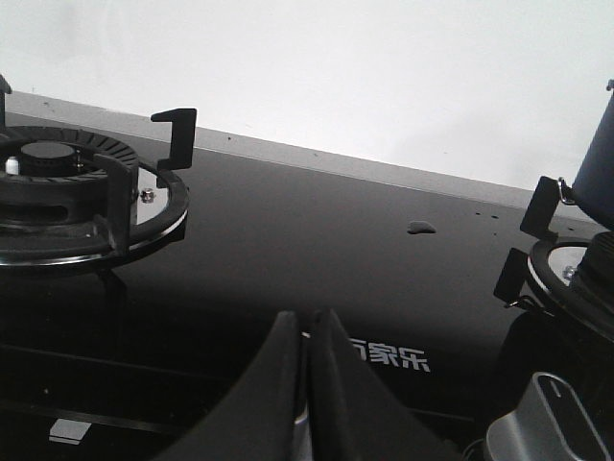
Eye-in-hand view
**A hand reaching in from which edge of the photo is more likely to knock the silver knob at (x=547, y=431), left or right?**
right

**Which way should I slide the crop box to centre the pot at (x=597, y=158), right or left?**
right

